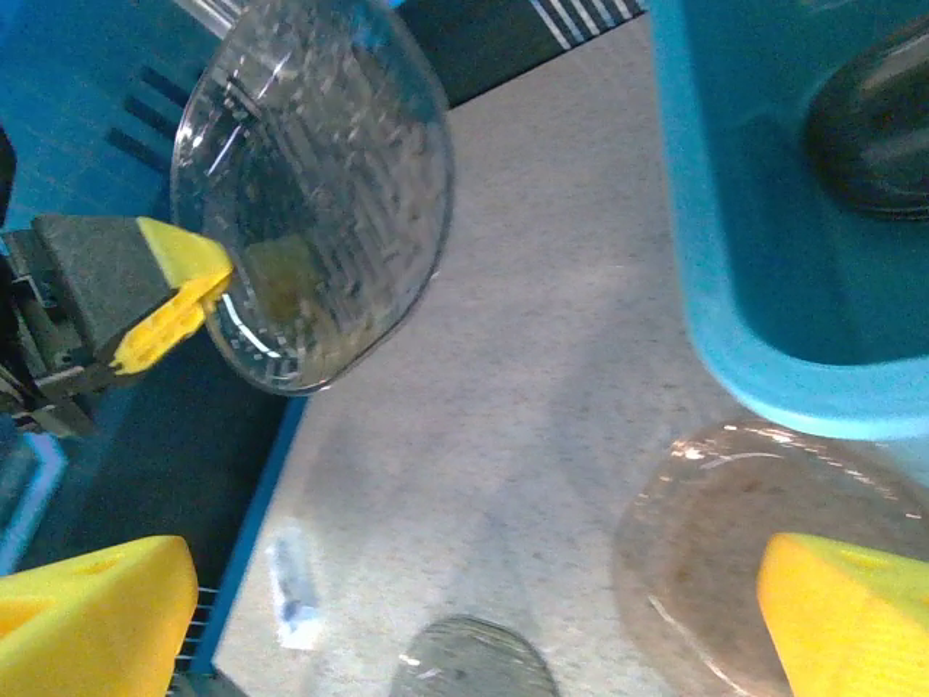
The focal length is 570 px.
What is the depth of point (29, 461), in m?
0.55
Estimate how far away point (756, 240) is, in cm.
20.2
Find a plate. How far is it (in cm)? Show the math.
Location: (741, 552)
Opposite edges: (646, 653), (852, 451)
Apparent size = √((852 - 646)² + (653 - 451)²) = 289 px
Physical size ≈ 15.1 cm
Depth = focal length × physical size / apparent size = 570 × 15.1 / 289 = 29.8 cm
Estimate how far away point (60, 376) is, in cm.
20.1
